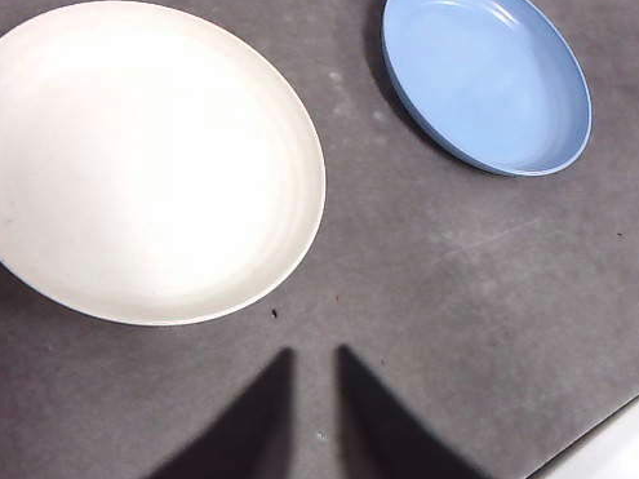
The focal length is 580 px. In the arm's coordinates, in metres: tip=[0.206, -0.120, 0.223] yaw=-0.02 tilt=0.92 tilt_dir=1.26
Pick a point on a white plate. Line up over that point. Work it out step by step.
White plate: at (137, 159)
Going straight down, the gripper lands at: (177, 472)
Offset right in the image ≈ -0.044 m
Offset up in the image ≈ 0.167 m
Image right, in the arm's axes = (cos(yaw), sin(yaw)) = (cos(-0.02), sin(-0.02)) = (1.000, -0.020)
Image up, in the arm's axes = (-sin(yaw), cos(yaw)) = (0.020, 1.000)
Move = offset right × image right + offset up × image up = -0.044 × (1.000, -0.020) + 0.167 × (0.020, 1.000) = (-0.041, 0.168) m
Target = tip + move = (0.206, -0.120) + (-0.041, 0.168) = (0.165, 0.048) m
Length of the move = √((-0.041)² + 0.168²) = 0.173 m
Already lined up (within 0.02 m)? 0.173 ≥ 0.02, so no
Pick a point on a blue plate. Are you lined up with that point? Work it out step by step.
Blue plate: at (487, 67)
Going straight down, the gripper lands at: (177, 472)
Offset right in the image ≈ 0.223 m
Offset up in the image ≈ 0.324 m
Image right, in the arm's axes = (cos(yaw), sin(yaw)) = (cos(-0.02), sin(-0.02)) = (1.000, -0.020)
Image up, in the arm's axes = (-sin(yaw), cos(yaw)) = (0.020, 1.000)
Move = offset right × image right + offset up × image up = 0.223 × (1.000, -0.020) + 0.324 × (0.020, 1.000) = (0.229, 0.320) m
Target = tip + move = (0.206, -0.120) + (0.229, 0.320) = (0.435, 0.200) m
Length of the move = √(0.229² + 0.320²) = 0.393 m
Lined up (within 0.02 m)? 0.393 ≥ 0.02, so no
